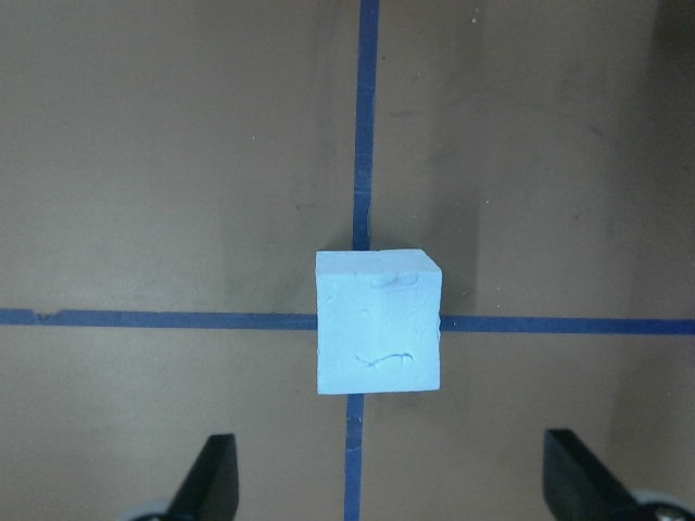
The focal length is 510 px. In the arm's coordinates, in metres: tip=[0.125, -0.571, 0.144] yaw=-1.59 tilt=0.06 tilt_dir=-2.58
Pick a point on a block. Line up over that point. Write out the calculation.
Block: pixel (380, 297)
Going straight down, the gripper lands at: (369, 353)
Gap right in the image ≈ 0.005 m
Gap up in the image ≈ 0.027 m
Image right, in the arm's axes = (cos(yaw), sin(yaw)) = (cos(-1.59), sin(-1.59)) = (-0.019, -1.000)
Image up, in the arm's axes = (-sin(yaw), cos(yaw)) = (1.000, -0.019)
Move = gap right · image right + gap up · image up = 0.005 · (-0.019, -1.000) + 0.027 · (1.000, -0.019) = (0.027, -0.006) m
Goal = tip + move = (0.125, -0.571) + (0.027, -0.006) = (0.152, -0.577) m
Length of the move = √(0.027² + (-0.006)²) = 0.028 m
Lined up before the move (within 0.02 m)? 0.028 ≥ 0.02, so no
